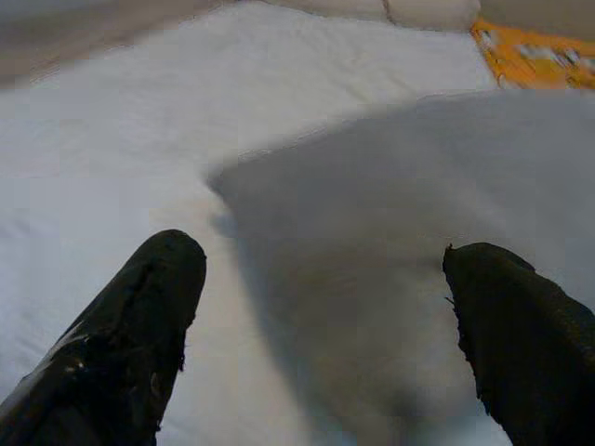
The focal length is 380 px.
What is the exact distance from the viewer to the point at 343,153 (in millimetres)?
262

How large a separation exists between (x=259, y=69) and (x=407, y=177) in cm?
55.1

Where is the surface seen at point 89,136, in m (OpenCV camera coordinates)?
(-0.251, -0.105, 0.459)

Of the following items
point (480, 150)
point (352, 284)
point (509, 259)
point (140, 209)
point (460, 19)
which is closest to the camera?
point (509, 259)

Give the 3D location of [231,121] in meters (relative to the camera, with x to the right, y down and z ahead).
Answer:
(-0.091, -0.141, 0.532)

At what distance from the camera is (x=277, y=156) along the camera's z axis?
0.940ft

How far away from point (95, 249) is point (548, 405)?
1.125ft

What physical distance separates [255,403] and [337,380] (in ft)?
0.316

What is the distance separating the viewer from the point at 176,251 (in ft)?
0.287

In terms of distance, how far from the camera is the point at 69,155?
425 mm

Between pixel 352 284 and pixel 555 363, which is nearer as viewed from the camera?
pixel 555 363

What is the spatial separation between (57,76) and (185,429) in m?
0.570

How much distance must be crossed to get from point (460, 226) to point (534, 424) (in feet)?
0.468

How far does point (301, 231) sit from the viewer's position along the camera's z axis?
0.766 feet

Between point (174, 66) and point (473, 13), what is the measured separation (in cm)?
86.8

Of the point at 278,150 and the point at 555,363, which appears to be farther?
the point at 278,150

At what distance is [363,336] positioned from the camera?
0.605 feet

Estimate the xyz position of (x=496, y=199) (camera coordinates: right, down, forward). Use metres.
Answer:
(0.115, -0.013, 0.215)

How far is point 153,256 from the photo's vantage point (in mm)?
81

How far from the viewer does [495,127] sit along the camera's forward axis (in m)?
0.261

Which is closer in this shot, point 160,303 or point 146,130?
point 160,303

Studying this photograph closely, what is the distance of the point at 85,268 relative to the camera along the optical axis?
314mm

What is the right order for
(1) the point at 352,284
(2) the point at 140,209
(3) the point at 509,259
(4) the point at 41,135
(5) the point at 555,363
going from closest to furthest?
(5) the point at 555,363, (3) the point at 509,259, (1) the point at 352,284, (2) the point at 140,209, (4) the point at 41,135
